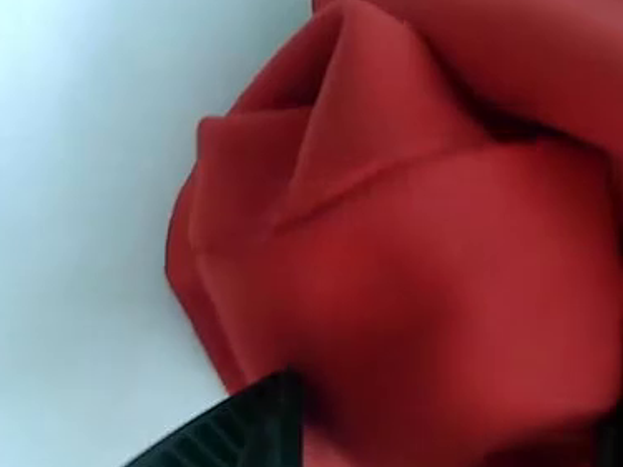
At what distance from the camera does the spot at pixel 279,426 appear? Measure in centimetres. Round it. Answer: 12 cm.
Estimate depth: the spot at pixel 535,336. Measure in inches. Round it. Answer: 4 in.
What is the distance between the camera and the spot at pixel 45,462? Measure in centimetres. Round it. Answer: 15 cm.
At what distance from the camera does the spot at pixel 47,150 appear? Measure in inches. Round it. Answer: 6 in.
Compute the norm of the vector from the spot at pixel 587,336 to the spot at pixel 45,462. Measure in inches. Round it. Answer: 4 in.
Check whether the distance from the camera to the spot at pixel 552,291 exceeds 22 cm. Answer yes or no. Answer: No.
